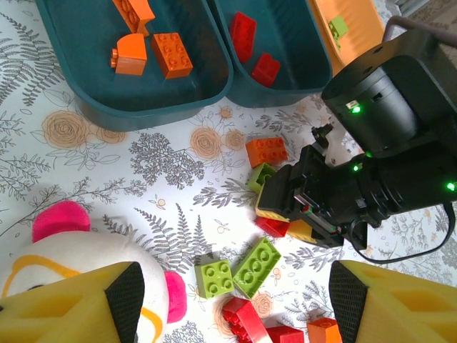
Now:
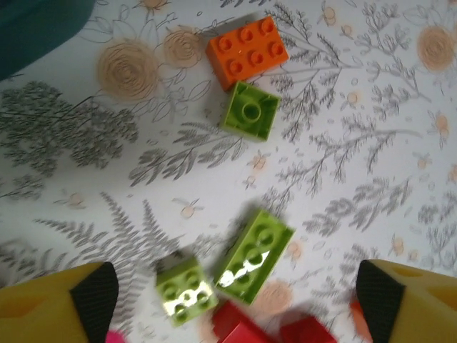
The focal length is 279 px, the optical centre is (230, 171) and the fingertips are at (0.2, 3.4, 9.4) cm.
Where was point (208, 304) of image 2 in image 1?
[230, 287]
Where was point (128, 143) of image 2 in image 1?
[197, 180]
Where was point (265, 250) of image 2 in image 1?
[263, 264]
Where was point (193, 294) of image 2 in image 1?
[222, 277]
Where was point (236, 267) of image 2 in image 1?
[245, 271]
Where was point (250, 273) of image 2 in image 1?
[253, 277]
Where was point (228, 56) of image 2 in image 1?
[260, 150]
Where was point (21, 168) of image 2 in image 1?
[137, 175]
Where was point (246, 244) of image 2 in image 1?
[252, 258]
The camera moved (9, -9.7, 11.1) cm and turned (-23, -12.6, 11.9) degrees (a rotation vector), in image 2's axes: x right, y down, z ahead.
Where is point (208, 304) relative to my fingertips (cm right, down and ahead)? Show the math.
Same point in image 1: (230, 287)
Lens distortion: small
Without the rotation = (230, 287) rotated by (23, 12.6, -11.9) degrees = (302, 162)
Parallax in y = 162 − 304 = -142 px
Pixels from centre = 162 − 171 = -9 px
Depth = (focal length × move down − pixels from centre × move ahead) / parallax = (279 × (-9.7) − (-9) × 11.1) / (-142) = (-2706.3 − (-99.9)) / (-142) = -2606.4 / (-142) = 18.4 cm
Right of the camera = (x − centre x) × depth / focal length = (208 − 230) × 18.4 / 279 = -1.5 cm
Down from the camera = (y − centre y) × depth / focal length = (304 − 171) × 18.4 / 279 = 8.8 cm
Offset = (right, down, depth) − fingertips = (-1.5, 8.8, 18.4) − (0.2, 3.4, 9.4) = (-1.7, 5.4, 9.0) cm
Between the fingers? no
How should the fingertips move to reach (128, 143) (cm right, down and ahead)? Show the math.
Same point in image 1: (197, 180)
Lens distortion: small
Without the rotation = (197, 180) rotated by (23, 12.6, -11.9) degrees = (249, 64)
Parallax in x = 249 − 128 = 121 px
Pixels from centre = 249 − 230 = 19 px
Depth = (focal length × move right − pixels from centre × move ahead) / parallax = (279 × 9 − 19 × 11.1) / 121 = (2511 − 210.9) / 121 = 2300.1 / 121 = 19.0 cm
Right of the camera = (x − centre x) × depth / focal length = (128 − 230) × 19.0 / 279 = -6.9 cm
Down from the camera = (y − centre y) × depth / focal length = (143 − 171) × 19.0 / 279 = -1.9 cm
Offset = (right, down, depth) − fingertips = (-6.9, -1.9, 19.0) − (0.2, 3.4, 9.4) = (-7.1, -5.3, 9.6) cm
Between the fingers? no
